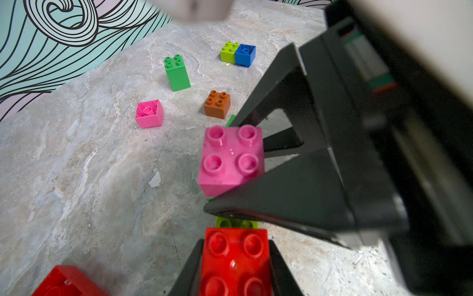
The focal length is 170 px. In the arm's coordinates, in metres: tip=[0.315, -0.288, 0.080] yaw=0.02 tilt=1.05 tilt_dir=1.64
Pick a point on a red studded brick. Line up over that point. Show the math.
Red studded brick: at (235, 264)
Where the gripper would land: (233, 245)
Error right in the image ≈ 0.003 m
Error up in the image ≈ -0.009 m
Image right, in the arm's axes = (cos(yaw), sin(yaw)) = (cos(0.02), sin(0.02)) = (1.000, 0.020)
Image up, in the arm's axes = (-sin(yaw), cos(yaw)) = (-0.020, 1.000)
Move = error right × image right + error up × image up = 0.003 × (1.000, 0.020) + (-0.009) × (-0.020, 1.000) = (0.003, -0.009) m
Goal = tip + move = (0.315, -0.288) + (0.003, -0.009) = (0.318, -0.297) m
Length of the move = √(0.003² + (-0.009)²) = 0.009 m
Already lined up (within 0.02 m)? 0.009 < 0.02, so yes
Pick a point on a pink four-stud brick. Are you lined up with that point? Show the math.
Pink four-stud brick: at (232, 158)
Where the gripper would land: (233, 245)
Error right in the image ≈ 0.003 m
Error up in the image ≈ 0.031 m
Image right, in the arm's axes = (cos(yaw), sin(yaw)) = (cos(0.02), sin(0.02)) = (1.000, 0.020)
Image up, in the arm's axes = (-sin(yaw), cos(yaw)) = (-0.020, 1.000)
Move = error right × image right + error up × image up = 0.003 × (1.000, 0.020) + 0.031 × (-0.020, 1.000) = (0.002, 0.031) m
Goal = tip + move = (0.315, -0.288) + (0.002, 0.031) = (0.317, -0.257) m
Length of the move = √(0.002² + 0.031²) = 0.031 m
Lined up (within 0.02 m)? 0.031 ≥ 0.02, so no
